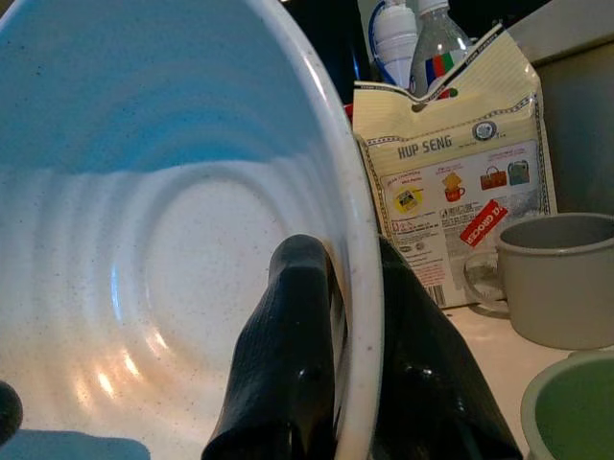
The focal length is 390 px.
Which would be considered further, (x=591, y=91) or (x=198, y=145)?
(x=591, y=91)

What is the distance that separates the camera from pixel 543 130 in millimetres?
320

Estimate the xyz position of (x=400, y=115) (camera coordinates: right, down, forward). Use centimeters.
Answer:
(8.9, -10.3, 36.7)

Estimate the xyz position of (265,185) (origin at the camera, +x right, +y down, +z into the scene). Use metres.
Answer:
(-0.013, -0.012, 0.118)

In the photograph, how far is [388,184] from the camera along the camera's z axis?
0.350 metres

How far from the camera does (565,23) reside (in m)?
0.268

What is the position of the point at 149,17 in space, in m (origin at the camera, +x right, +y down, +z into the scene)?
(-0.040, -0.053, 0.099)

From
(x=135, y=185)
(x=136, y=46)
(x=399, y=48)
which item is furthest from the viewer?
(x=399, y=48)

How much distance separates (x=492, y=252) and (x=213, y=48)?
325 millimetres

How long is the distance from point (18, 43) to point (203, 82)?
50mm

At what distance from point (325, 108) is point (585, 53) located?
317 millimetres

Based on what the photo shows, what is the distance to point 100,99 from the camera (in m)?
0.129

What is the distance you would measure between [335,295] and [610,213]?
0.338 m

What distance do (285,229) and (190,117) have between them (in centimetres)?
5.0

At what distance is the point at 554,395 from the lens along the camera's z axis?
6.77 inches

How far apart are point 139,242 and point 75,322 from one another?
0.128ft

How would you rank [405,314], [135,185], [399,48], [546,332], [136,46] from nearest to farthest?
[405,314] < [136,46] < [135,185] < [546,332] < [399,48]

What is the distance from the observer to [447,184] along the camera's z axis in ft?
1.109

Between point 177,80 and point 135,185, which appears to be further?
point 135,185

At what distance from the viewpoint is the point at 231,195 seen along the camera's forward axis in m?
0.128

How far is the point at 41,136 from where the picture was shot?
0.134 meters

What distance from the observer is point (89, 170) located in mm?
143

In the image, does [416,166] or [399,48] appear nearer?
[416,166]
